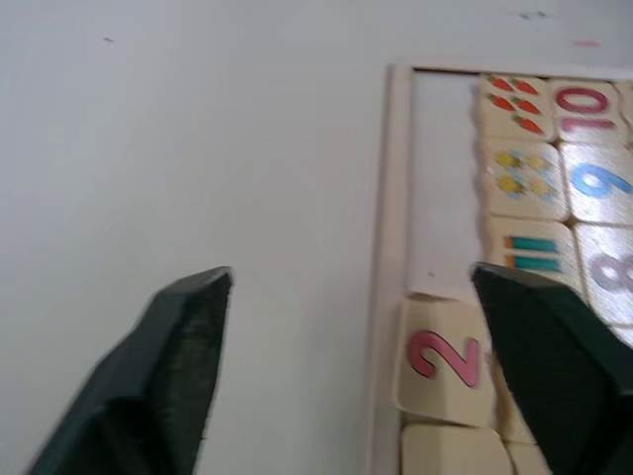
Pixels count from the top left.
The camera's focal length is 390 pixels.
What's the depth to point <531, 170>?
14.3 cm

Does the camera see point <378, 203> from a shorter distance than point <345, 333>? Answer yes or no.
No

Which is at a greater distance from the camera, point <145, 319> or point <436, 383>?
Point <436, 383>

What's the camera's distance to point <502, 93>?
16.2 cm

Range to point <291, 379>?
11.5 cm

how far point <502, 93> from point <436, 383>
12.3 cm

